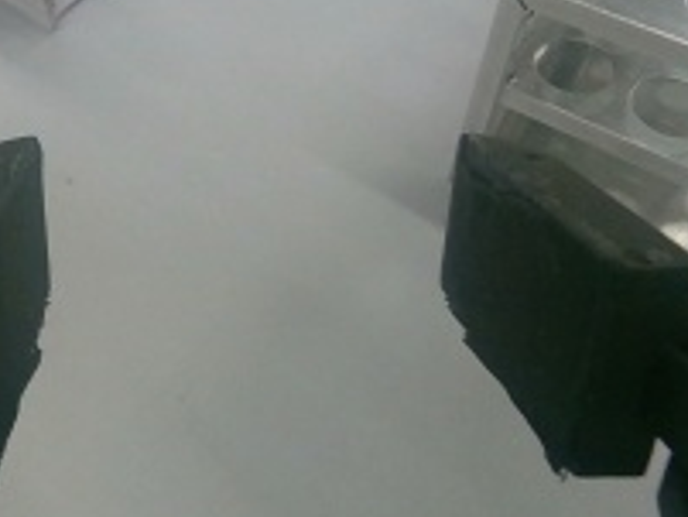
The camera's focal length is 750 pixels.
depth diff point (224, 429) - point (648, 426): 96 mm
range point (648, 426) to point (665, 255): 19 mm
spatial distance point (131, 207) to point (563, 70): 120 mm
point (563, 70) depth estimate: 188 mm
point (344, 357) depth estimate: 196 mm
